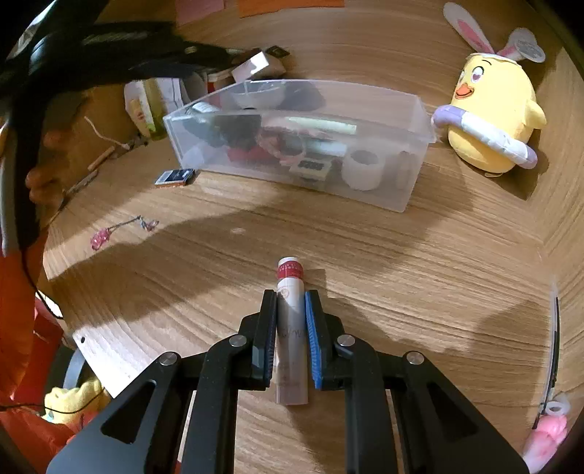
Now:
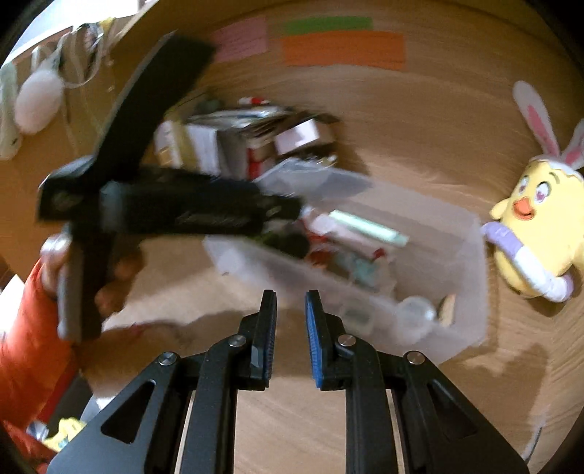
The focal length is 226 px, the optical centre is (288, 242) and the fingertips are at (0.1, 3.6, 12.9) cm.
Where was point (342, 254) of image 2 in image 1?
[295, 138]
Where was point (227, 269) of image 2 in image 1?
[192, 165]
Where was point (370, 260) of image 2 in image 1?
[322, 139]
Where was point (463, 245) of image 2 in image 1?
[411, 125]
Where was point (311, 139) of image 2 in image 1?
[264, 65]
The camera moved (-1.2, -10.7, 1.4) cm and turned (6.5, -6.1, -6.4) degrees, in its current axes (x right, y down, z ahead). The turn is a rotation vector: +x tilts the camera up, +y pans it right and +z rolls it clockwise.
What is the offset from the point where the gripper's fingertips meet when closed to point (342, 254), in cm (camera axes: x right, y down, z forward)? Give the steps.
Same point in image 1: (295, 138)
Lens distortion: too large to triangulate
Depth by eye: about 23.4 cm
Right of the camera = (x - centre x) * depth / focal length = (342 - 288) * 23.4 / 226 = 5.6 cm
Down from the camera = (y - centre y) * depth / focal length = (254 - 242) * 23.4 / 226 = 1.2 cm
Offset = (right, down, depth) - fingertips = (5.6, 1.2, 23.4) - (0.1, 3.6, 12.9) = (5.5, -2.4, 10.5) cm
Between the fingers? no
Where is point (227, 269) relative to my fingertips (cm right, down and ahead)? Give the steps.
Same point in image 1: (192, 165)
Lens distortion: too large to triangulate
Depth by eye: about 25.0 cm
Right of the camera: about -6.9 cm
Down from the camera: about 3.1 cm
Offset = (right, down, depth) - fingertips = (-6.9, 3.1, 25.0) - (0.1, 3.6, 12.9) = (-7.0, -0.5, 12.1) cm
Between the fingers? no
